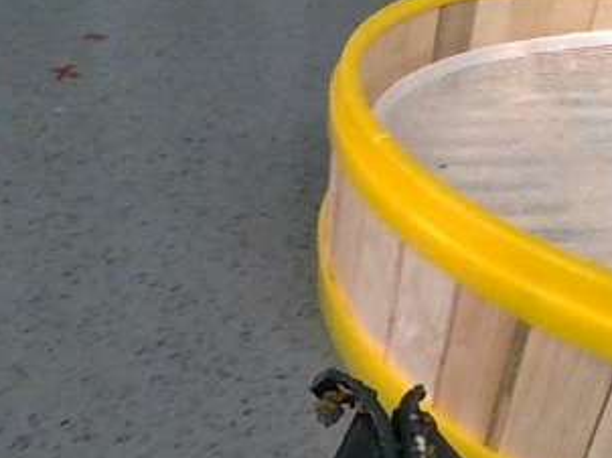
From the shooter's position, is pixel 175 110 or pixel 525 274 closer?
pixel 525 274

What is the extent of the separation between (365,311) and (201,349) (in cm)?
4.9

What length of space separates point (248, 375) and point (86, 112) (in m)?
0.174

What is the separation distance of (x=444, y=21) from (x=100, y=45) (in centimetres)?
19.8

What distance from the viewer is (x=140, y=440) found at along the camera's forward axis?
0.626 ft

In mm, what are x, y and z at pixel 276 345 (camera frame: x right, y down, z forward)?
(-8, 32, 222)

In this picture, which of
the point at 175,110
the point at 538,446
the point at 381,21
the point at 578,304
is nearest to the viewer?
the point at 578,304

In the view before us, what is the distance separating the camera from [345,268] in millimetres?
208

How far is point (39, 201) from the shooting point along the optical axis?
0.279m

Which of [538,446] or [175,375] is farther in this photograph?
[175,375]

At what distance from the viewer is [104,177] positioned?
295mm

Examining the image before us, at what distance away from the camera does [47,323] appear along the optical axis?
0.225m

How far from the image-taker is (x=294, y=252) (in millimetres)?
261

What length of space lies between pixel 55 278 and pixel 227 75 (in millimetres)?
169

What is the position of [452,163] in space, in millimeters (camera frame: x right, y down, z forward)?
(46, -21, 256)

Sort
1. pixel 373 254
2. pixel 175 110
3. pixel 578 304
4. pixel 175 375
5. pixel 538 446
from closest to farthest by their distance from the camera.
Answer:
1. pixel 578 304
2. pixel 538 446
3. pixel 373 254
4. pixel 175 375
5. pixel 175 110

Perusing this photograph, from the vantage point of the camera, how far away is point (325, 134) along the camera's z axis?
33.3 centimetres

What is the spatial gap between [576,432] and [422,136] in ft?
0.415

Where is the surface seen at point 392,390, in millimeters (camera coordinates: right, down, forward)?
(20, 38, 191)

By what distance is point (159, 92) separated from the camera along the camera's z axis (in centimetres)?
36.2

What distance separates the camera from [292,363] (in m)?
0.217

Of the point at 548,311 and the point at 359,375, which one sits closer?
the point at 548,311

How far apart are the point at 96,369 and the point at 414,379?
0.274 feet
